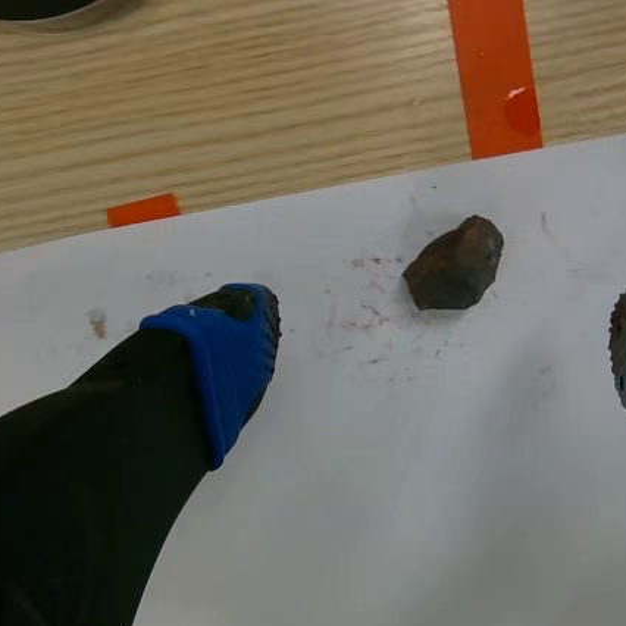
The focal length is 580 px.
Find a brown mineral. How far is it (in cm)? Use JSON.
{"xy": [454, 262], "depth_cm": 14.5}
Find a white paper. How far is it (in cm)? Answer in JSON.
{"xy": [507, 500], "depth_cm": 17.6}
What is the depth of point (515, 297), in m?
0.165
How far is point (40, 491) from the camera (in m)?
0.067
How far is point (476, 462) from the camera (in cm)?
17.4
